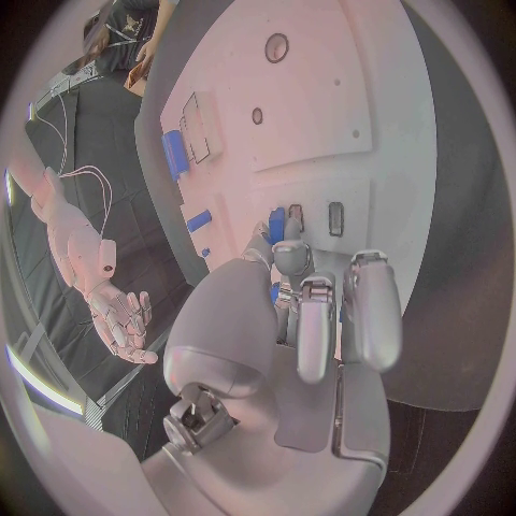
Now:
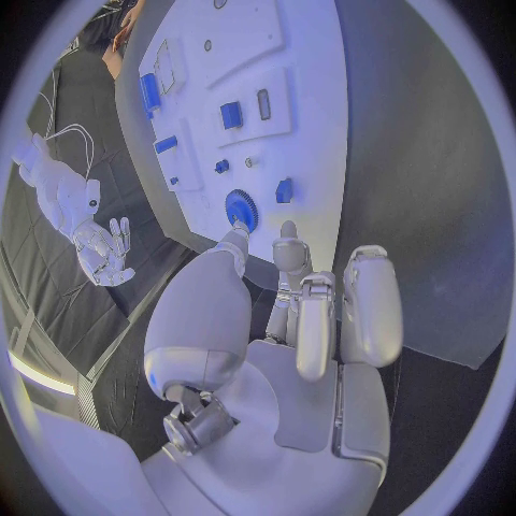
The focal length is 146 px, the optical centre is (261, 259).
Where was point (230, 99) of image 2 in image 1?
[288, 199]
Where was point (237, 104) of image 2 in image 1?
[297, 209]
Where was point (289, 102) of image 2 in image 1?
[366, 224]
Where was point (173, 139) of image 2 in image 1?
[207, 214]
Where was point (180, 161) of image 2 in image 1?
[213, 237]
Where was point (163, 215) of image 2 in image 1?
[187, 267]
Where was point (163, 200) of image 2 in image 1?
[189, 256]
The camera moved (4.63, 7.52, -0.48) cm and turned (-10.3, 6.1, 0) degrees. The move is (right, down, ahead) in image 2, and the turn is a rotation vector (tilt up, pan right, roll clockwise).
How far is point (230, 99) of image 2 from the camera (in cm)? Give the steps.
Same point in image 1: (288, 199)
Lens distortion: too large to triangulate
Depth by eye ≈ 12.5 cm
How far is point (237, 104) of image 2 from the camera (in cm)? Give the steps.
Same point in image 1: (297, 209)
Lens distortion: too large to triangulate
Depth by eye ≈ 12.2 cm
